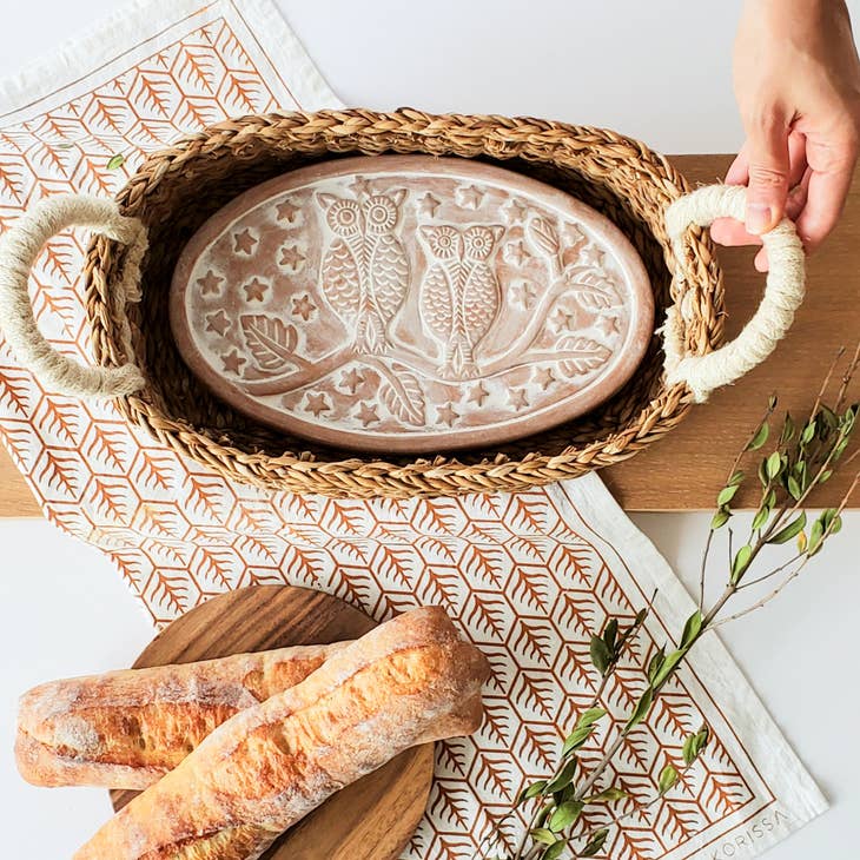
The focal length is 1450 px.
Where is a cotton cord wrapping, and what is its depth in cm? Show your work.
Position in the image: (762, 317)
Opposite edges: (706, 399), (743, 190)
Span in pixels = √((743 − 706)² + (399 − 190)²) = 212 px
Physical span ≈ 10.2 cm
Distance from the camera = focal length × physical span ÷ span in pixels = 1450 × 10.2 ÷ 212 = 69.8 cm
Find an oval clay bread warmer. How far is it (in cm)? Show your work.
Position in the image: (411, 304)
Opposite edges: (171, 297), (652, 311)
Span in pixels = √((652 − 171)² + (311 − 297)²) = 481 px
Physical span ≈ 26.5 cm
Distance from the camera = focal length × physical span ÷ span in pixels = 1450 × 26.5 ÷ 481 = 79.9 cm
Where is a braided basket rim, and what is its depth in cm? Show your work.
Position in the image: (415, 137)
Opposite edges: (90, 311), (716, 269)
Span in pixels = √((716 − 90)² + (311 − 269)²) = 627 px
Physical span ≈ 32.3 cm
Distance from the camera = focal length × physical span ÷ span in pixels = 1450 × 32.3 ÷ 627 = 74.7 cm
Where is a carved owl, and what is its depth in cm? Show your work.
Position in the image: (364, 264)
Opposite edges: (362, 196), (370, 352)
Span in pixels = √((370 − 362)² + (352 − 196)²) = 156 px
Physical span ≈ 8.7 cm
Distance from the camera = focal length × physical span ÷ span in pixels = 1450 × 8.7 ÷ 156 = 80.9 cm
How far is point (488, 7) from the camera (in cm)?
86.4
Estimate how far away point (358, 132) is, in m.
0.763
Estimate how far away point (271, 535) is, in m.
0.798
